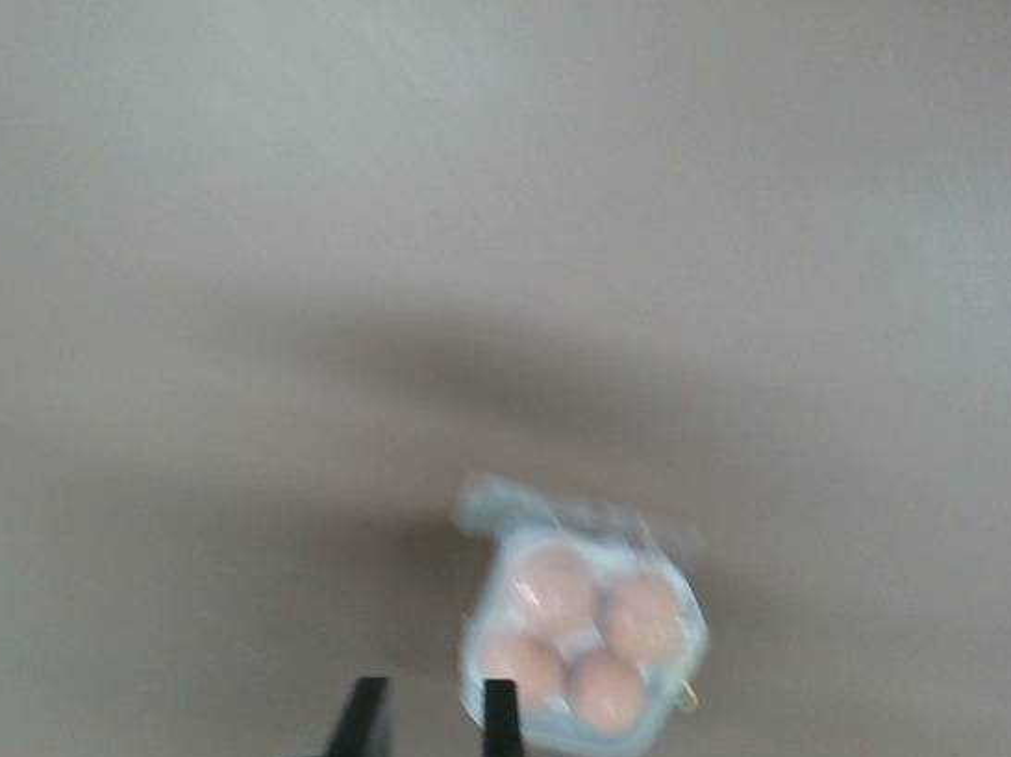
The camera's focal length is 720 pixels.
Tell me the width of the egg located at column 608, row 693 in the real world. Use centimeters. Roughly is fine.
4 cm
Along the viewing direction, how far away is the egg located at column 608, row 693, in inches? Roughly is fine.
14 in
